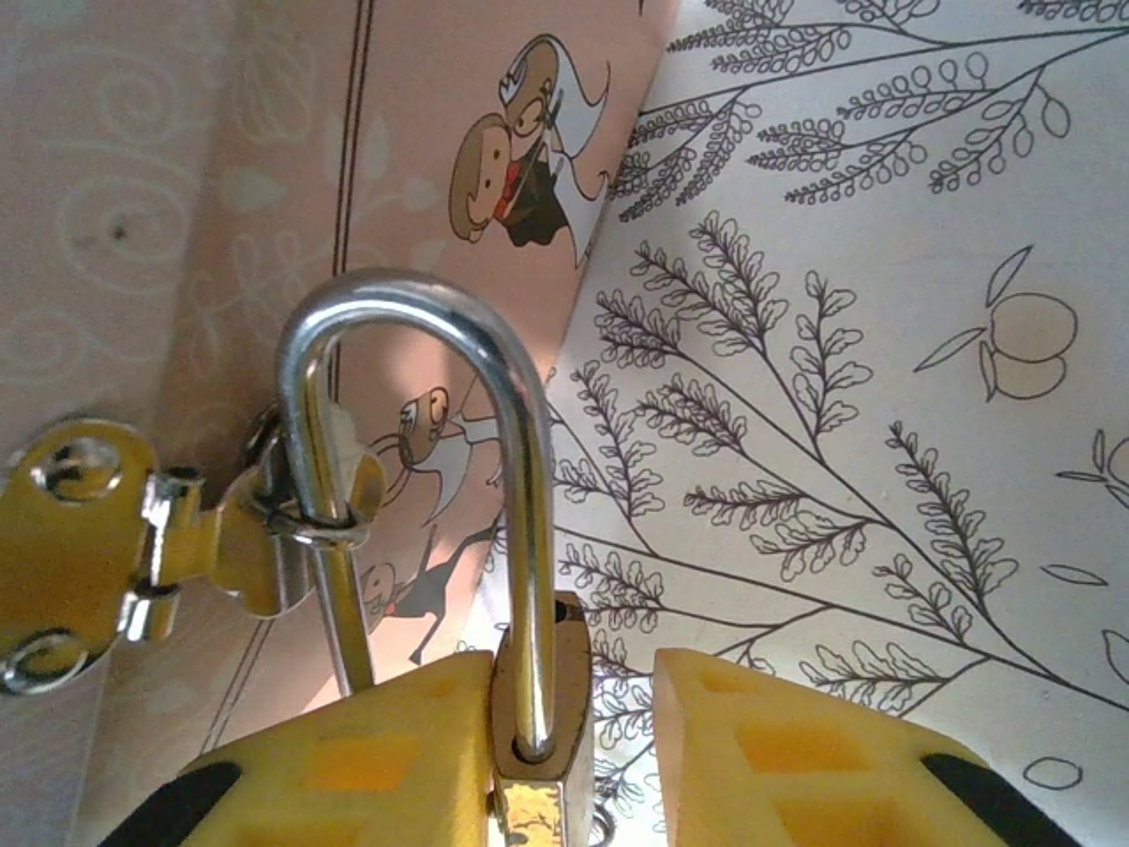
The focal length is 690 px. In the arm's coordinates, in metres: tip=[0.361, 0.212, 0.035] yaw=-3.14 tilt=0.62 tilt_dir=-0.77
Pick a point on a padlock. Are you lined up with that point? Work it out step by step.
Padlock: at (544, 694)
Going straight down, the gripper lands at: (578, 685)
Error right in the picture ≈ 0.005 m (measured in the arm's xy plane; from this camera angle, the point appears left of the landing spot)
Error up in the picture ≈ 0.007 m
Picture right, in the arm's axes = (cos(yaw), sin(yaw)) = (cos(-3.14), sin(-3.14)) = (-1.000, -0.002)
Picture up, in the arm's axes = (-sin(yaw), cos(yaw)) = (0.002, -1.000)
Move = error right × picture right + error up × picture up = 0.005 × (-1.000, -0.002) + 0.007 × (0.002, -1.000) = (-0.005, -0.007) m
Goal = tip + move = (0.361, 0.212) + (-0.005, -0.007) = (0.356, 0.205) m
Distance to move = √((-0.005)² + (-0.007)²) = 0.009 m
Lined up (within 0.02 m)? 0.009 < 0.02, so yes
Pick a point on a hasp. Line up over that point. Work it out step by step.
Hasp: at (106, 549)
Going straight down, the gripper lands at: (578, 685)
Error right in the picture ≈ -0.014 m
Error up in the picture ≈ 0.028 m
Picture right, in the arm's axes = (cos(yaw), sin(yaw)) = (cos(-3.14), sin(-3.14)) = (-1.000, -0.002)
Picture up, in the arm's axes = (-sin(yaw), cos(yaw)) = (0.002, -1.000)
Move = error right × picture right + error up × picture up = -0.014 × (-1.000, -0.002) + 0.028 × (0.002, -1.000) = (0.014, -0.028) m
Goal = tip + move = (0.361, 0.212) + (0.014, -0.028) = (0.375, 0.184) m
Distance to move = √(0.014² + (-0.028)²) = 0.031 m
Lined up before the move (within 0.02 m)? 0.031 ≥ 0.02, so no
